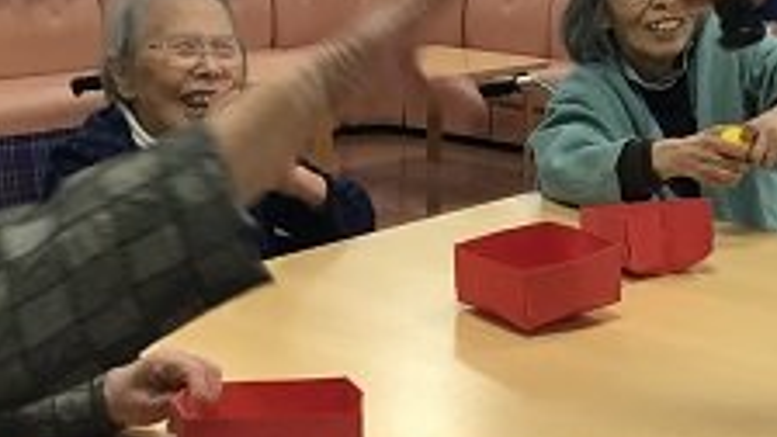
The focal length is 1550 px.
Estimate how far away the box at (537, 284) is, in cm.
193.1
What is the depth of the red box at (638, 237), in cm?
214.1
